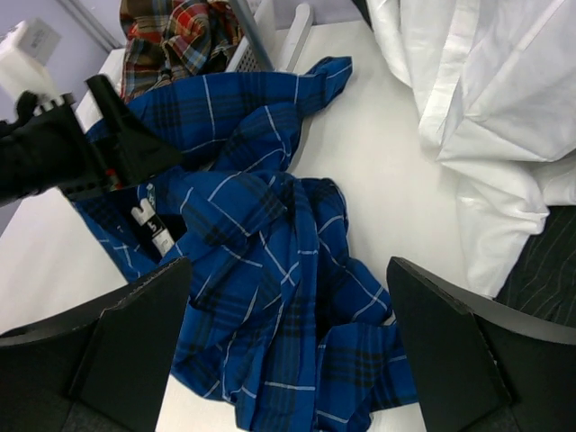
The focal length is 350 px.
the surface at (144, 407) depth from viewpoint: 10.5 centimeters
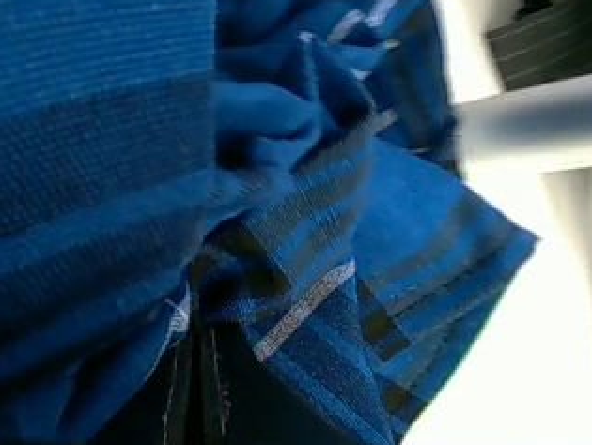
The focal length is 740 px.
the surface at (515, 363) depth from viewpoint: 41.2 centimeters
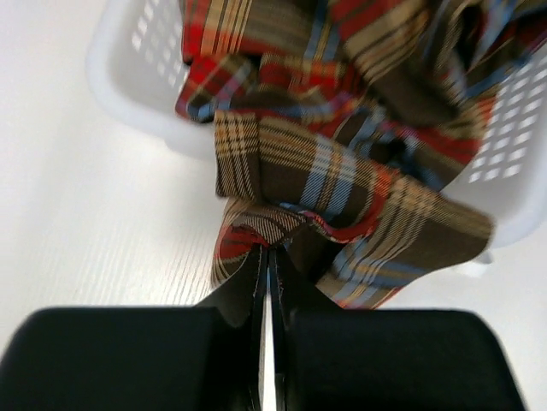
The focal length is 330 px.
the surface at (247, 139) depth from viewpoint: 14.8 centimeters
